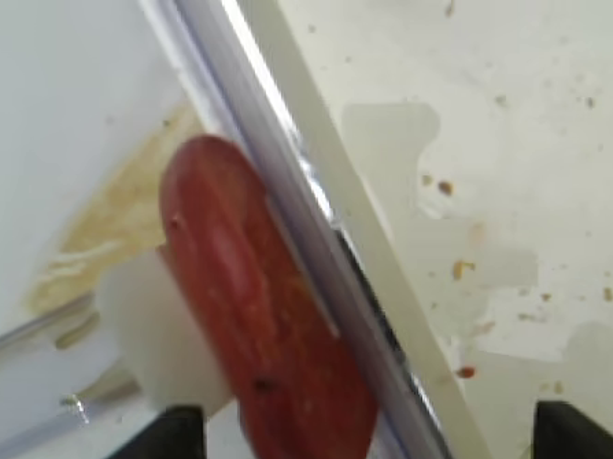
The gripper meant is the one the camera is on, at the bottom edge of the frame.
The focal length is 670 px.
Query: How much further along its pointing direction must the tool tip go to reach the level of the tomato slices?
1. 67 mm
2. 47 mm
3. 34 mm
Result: 3
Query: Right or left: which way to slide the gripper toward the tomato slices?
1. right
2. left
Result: 2
